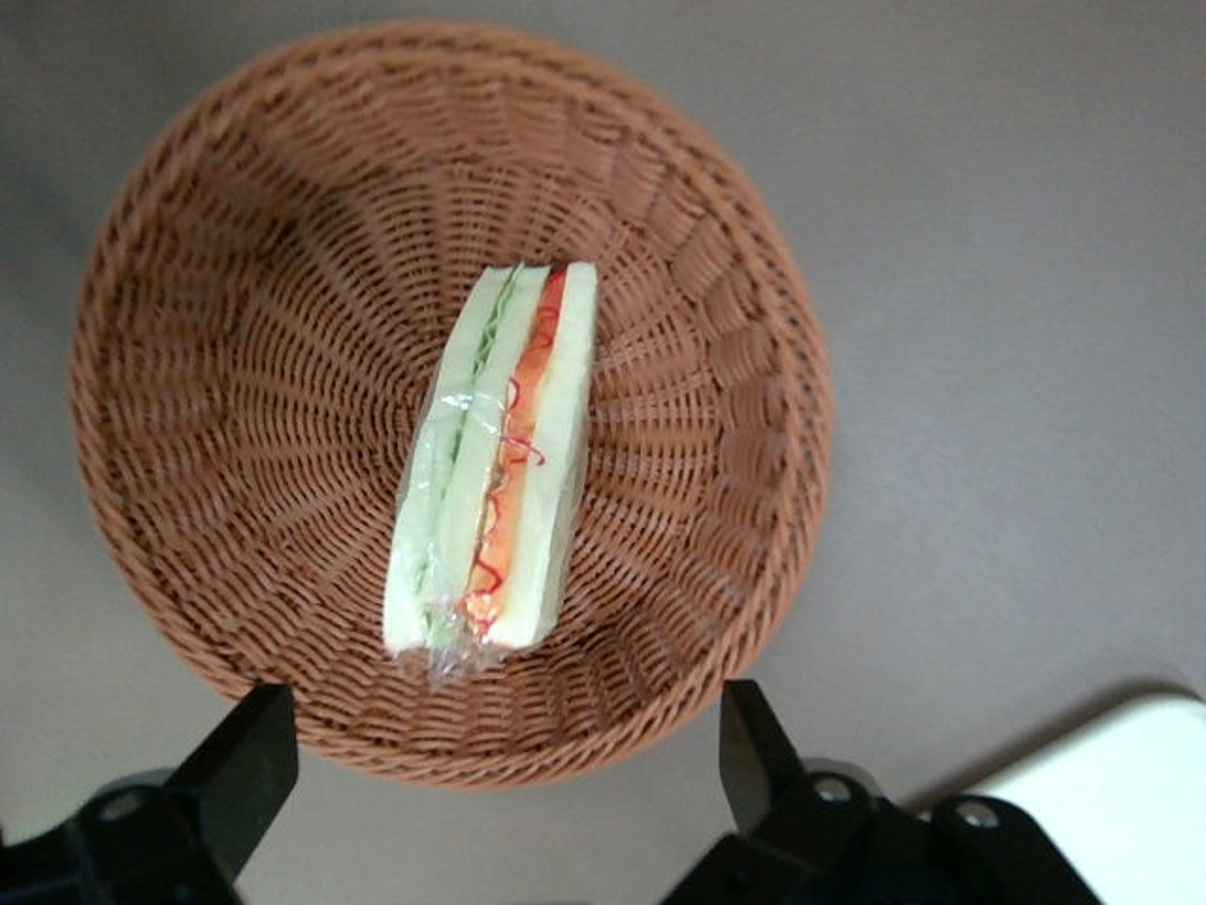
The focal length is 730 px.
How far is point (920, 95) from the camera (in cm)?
28.7
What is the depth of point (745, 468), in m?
0.293
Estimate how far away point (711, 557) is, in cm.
30.7
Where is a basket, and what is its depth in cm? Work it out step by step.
Location: (227, 281)
Endpoints: (72, 406), (830, 406)
Apparent span = 830 - 72 = 758 px
Physical span ≈ 28.9 cm
Distance = focal length × physical span / apparent span = 730 × 28.9 / 758 = 27.8 cm
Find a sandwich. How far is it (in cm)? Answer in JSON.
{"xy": [494, 462], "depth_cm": 22.6}
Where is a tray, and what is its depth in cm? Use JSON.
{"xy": [1112, 773], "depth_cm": 33.8}
